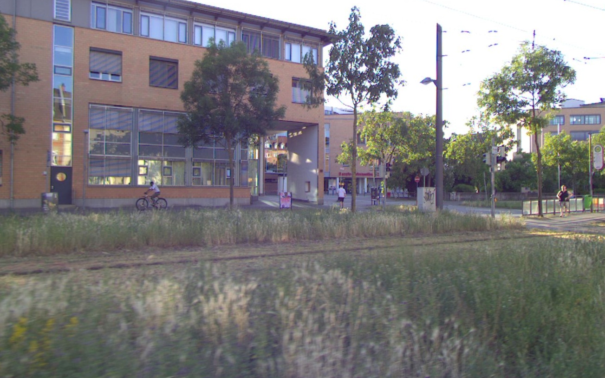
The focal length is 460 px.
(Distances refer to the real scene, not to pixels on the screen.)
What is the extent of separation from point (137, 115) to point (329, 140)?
51.3 m

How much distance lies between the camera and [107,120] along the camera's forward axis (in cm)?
2981

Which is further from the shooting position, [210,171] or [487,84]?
[210,171]

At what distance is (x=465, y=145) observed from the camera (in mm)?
41272

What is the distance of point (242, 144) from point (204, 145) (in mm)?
5091

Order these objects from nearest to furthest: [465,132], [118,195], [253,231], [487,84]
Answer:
1. [253,231]
2. [487,84]
3. [118,195]
4. [465,132]

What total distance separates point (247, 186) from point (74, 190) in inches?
472

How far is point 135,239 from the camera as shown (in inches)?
430

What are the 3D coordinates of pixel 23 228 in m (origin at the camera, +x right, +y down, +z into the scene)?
(-6.54, 0.89, 10.70)

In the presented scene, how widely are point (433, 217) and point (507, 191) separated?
1550 inches

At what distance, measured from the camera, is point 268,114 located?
26782 millimetres

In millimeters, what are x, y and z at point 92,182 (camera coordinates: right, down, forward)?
(-13610, -403, 29508)

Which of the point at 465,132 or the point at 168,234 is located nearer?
the point at 168,234

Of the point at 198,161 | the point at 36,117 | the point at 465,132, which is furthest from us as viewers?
the point at 465,132

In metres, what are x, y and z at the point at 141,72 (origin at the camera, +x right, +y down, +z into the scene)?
(-10.96, -7.64, 30.91)

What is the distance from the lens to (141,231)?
11524 millimetres

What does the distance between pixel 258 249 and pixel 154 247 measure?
2455 mm

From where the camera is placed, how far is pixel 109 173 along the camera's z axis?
98.2 ft

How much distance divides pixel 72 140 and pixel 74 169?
1.80 metres

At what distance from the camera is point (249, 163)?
40.7 m

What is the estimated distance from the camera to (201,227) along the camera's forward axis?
12.1 metres

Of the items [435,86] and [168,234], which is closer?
[168,234]

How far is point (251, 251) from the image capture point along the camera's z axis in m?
10.5
